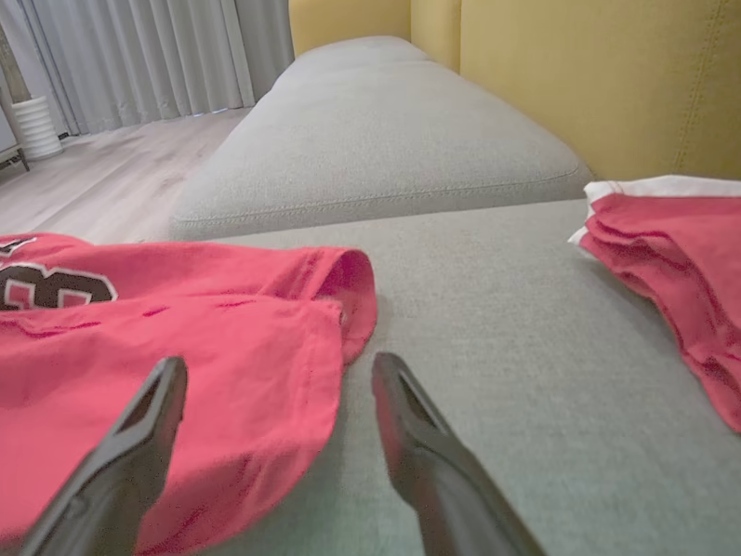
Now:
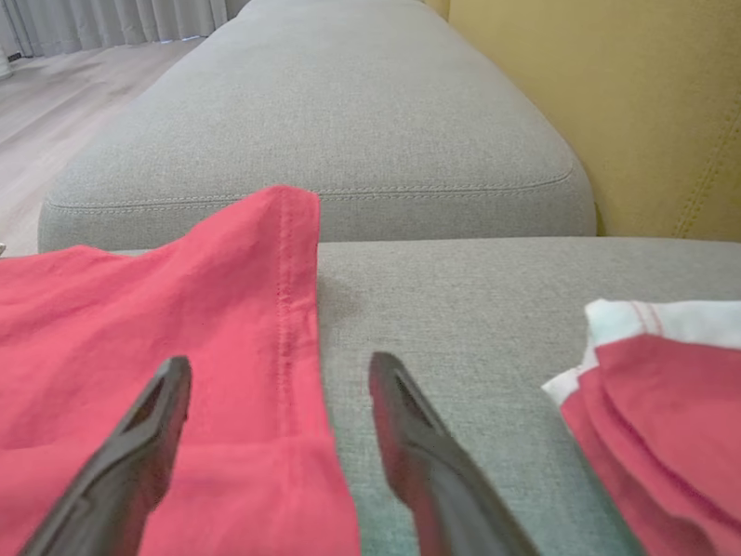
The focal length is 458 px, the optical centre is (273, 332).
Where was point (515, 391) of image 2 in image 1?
[553, 253]
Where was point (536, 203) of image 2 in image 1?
[554, 191]
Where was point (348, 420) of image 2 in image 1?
[459, 270]
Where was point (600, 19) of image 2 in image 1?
[587, 59]
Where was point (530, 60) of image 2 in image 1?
[536, 96]
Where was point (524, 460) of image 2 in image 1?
[563, 274]
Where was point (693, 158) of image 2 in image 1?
[666, 146]
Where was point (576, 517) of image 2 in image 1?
[594, 289]
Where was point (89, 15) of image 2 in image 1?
[130, 96]
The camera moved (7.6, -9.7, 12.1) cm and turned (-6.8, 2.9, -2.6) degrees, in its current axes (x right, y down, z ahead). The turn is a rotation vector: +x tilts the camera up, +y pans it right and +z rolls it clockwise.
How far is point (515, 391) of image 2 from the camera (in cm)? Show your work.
In image 1: (553, 253)
Lens distortion: small
With the camera's turn undone = (553, 253) rotated by (6.8, -2.9, 2.6) degrees = (533, 211)
Shift in y = 211 - 391 = -180 px
Pixels from centre = 211 - 332 = -121 px
Depth = (focal length × move down - pixels from centre × move ahead) / shift = (458 × (-9.7) - (-121) × 12.1) / (-180) = (-4442.6 - (-1464.1)) / (-180) = -2978.5 / (-180) = 16.5 cm
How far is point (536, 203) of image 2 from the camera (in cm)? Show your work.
In image 1: (554, 191)
Lens distortion: small
With the camera's turn undone = (554, 191) rotated by (6.8, -2.9, 2.6) degrees = (541, 147)
Shift in y = 147 - 203 = -56 px
Pixels from centre = 147 - 332 = -185 px
Depth = (focal length × move down - pixels from centre × move ahead) / shift = (458 × (-9.7) - (-185) × 12.1) / (-56) = (-4442.6 - (-2238.5)) / (-56) = -2204.1 / (-56) = 39.4 cm
